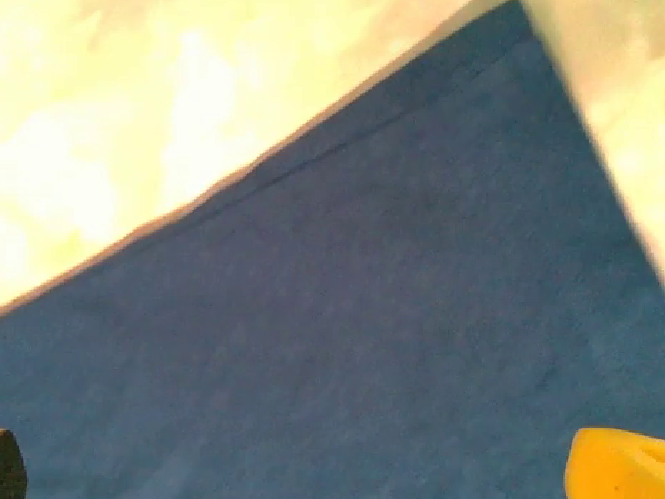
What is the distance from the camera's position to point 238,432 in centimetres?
20.2

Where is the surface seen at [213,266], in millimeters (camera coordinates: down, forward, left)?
(6, 191, 41)

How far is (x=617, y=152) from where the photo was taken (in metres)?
0.161

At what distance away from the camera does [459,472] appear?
18.6 centimetres

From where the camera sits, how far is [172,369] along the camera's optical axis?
0.666 feet

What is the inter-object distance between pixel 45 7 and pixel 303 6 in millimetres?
94

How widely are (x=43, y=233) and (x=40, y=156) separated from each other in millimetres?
29

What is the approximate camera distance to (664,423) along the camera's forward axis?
170 mm

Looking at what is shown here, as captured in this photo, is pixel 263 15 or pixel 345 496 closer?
pixel 263 15

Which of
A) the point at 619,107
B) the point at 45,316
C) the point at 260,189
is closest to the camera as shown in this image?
the point at 619,107

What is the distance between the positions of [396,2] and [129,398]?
0.166 m

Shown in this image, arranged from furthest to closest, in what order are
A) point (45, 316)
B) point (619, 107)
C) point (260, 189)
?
point (45, 316)
point (260, 189)
point (619, 107)

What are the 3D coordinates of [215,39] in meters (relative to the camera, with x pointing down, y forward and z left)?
(-0.068, 0.178, 0.038)

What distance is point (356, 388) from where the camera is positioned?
19.0cm

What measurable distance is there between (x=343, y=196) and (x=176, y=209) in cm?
6.0

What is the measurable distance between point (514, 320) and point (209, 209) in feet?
0.339

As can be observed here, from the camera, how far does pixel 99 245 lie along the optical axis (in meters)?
0.202

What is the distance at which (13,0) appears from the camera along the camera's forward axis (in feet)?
0.624

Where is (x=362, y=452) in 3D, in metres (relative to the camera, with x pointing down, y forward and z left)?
(0.069, 0.193, -0.010)

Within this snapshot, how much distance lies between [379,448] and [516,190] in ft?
0.312

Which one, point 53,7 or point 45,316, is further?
point 45,316

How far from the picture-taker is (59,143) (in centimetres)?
19.7

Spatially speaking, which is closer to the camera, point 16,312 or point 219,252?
point 219,252
